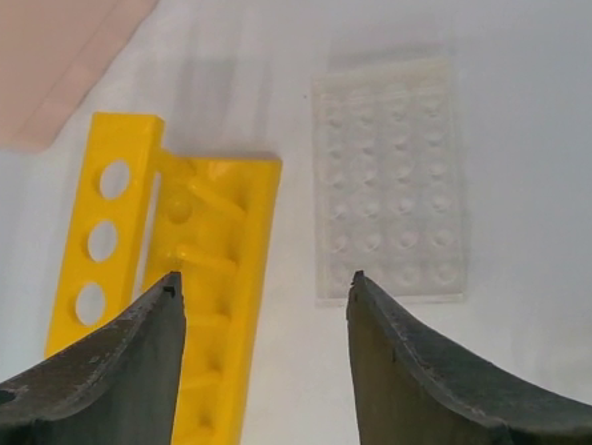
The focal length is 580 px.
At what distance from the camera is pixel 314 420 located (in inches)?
12.81

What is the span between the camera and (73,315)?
0.928 ft

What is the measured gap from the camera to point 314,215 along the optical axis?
347 mm

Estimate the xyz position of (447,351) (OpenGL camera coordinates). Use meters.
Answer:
(0.025, -0.021, -0.096)

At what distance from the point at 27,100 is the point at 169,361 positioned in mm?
304

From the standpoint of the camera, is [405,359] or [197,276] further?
[197,276]

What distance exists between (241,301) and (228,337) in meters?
0.022

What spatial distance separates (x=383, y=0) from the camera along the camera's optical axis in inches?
14.18

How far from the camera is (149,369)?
102mm

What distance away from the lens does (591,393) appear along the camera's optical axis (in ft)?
0.955

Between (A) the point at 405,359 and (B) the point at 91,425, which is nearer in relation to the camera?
(B) the point at 91,425

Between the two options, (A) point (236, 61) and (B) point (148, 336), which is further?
(A) point (236, 61)

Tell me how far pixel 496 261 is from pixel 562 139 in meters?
0.076

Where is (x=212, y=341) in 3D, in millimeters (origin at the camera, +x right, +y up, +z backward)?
(-49, -70, -334)

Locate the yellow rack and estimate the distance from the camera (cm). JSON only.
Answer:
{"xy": [217, 235], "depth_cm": 34.7}

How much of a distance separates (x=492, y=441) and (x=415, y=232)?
0.914 feet

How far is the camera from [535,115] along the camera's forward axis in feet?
1.062

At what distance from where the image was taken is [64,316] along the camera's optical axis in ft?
0.919

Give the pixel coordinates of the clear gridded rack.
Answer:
(387,189)
